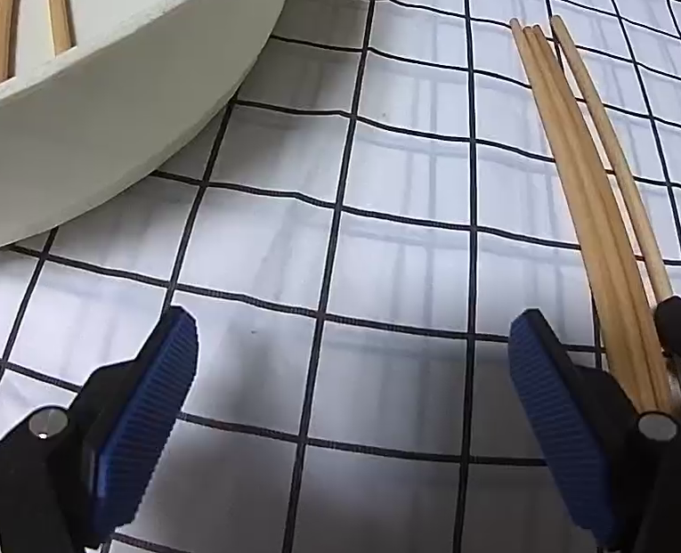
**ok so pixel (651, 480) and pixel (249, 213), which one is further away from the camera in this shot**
pixel (249, 213)

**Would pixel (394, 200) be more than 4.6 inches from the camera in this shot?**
yes

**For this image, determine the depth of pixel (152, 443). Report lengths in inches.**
about 3.6 inches

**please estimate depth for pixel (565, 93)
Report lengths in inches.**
about 8.5 inches

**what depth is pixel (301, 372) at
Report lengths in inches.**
about 6.3 inches

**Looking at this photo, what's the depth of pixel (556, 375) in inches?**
about 3.8 inches

